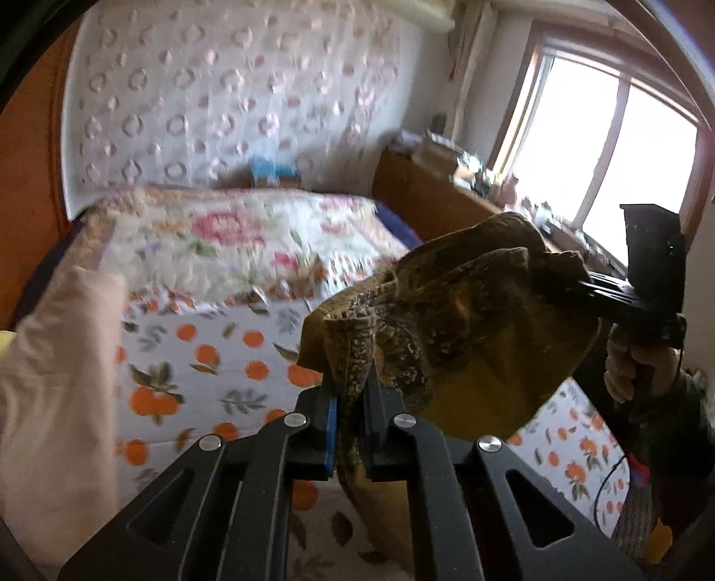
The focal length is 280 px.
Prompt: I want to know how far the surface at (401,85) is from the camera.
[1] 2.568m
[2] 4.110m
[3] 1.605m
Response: [3] 1.605m

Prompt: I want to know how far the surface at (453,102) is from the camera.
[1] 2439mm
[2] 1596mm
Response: [2] 1596mm

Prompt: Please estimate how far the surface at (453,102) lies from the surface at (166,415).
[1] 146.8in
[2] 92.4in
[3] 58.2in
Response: [2] 92.4in

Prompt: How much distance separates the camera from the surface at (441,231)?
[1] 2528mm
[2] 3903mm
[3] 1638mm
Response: [3] 1638mm

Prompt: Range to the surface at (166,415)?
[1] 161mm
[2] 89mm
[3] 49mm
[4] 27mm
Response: [1] 161mm

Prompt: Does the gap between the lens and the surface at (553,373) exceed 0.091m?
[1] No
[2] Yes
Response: [2] Yes

